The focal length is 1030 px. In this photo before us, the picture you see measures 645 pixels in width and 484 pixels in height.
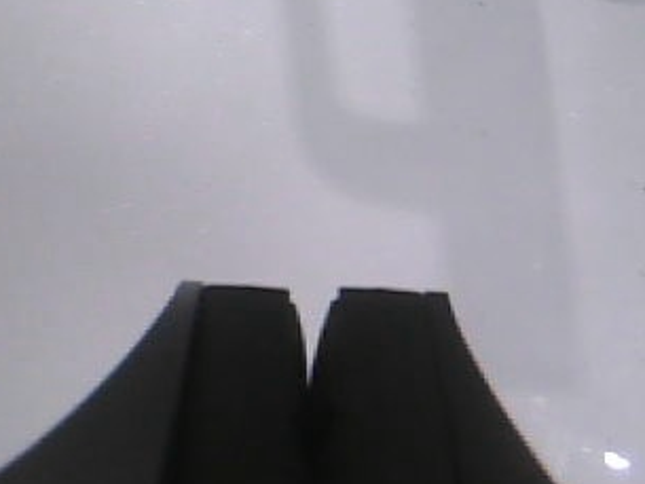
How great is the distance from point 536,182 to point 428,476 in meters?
0.25

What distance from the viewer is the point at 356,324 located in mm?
109

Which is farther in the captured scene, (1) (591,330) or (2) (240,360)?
(1) (591,330)

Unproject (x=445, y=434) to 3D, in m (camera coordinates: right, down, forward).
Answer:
(0.010, 0.016, 0.090)

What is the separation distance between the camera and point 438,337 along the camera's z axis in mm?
106

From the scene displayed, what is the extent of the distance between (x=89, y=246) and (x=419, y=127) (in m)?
0.12

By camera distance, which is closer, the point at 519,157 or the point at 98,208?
the point at 519,157

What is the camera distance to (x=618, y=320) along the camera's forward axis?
1.047 feet

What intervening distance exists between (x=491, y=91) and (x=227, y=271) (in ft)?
0.34

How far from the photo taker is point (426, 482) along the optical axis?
0.276ft

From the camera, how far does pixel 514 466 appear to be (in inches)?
3.42

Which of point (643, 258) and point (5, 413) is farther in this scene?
point (5, 413)

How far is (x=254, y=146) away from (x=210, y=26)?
0.145ft

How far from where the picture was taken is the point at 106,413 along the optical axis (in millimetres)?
89

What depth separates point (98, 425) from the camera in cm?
8.7

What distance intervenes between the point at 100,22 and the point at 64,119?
1.41 inches

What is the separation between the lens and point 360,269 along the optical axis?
1.098 feet

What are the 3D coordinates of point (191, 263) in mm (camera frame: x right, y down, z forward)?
(-43, 7, 345)

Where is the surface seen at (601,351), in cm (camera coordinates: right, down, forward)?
(8.4, 3.3, 32.0)

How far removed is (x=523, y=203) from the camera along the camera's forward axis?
0.33 meters

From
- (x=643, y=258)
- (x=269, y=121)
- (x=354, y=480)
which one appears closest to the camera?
(x=354, y=480)

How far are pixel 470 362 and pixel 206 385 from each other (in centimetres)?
2.6

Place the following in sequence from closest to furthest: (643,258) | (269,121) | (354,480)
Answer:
(354,480) → (643,258) → (269,121)
